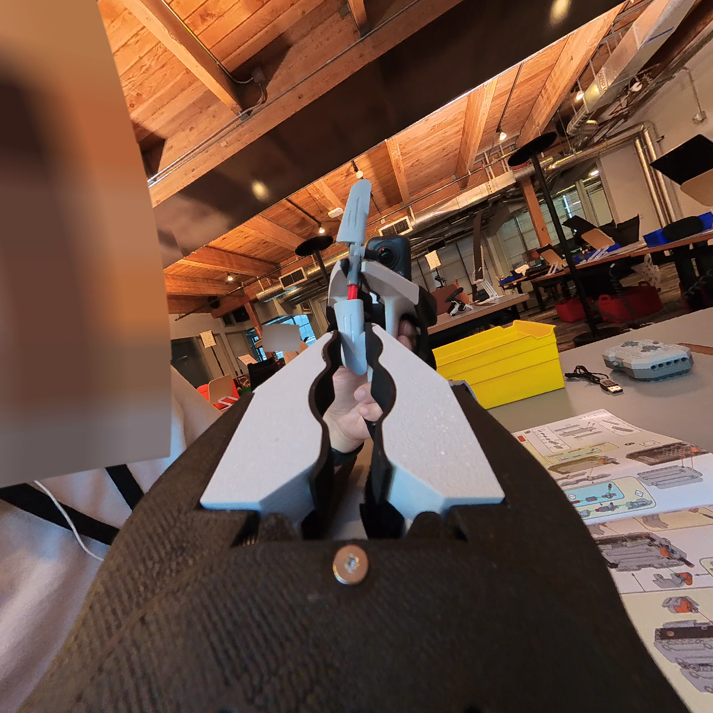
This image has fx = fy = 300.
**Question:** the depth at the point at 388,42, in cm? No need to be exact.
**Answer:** ~245 cm

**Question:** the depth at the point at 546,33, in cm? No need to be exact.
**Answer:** ~222 cm

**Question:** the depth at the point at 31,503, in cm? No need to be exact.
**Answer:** ~24 cm

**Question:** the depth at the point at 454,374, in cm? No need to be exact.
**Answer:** ~50 cm

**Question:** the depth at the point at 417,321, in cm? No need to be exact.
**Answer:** ~22 cm

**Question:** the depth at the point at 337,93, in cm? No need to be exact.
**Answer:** ~262 cm

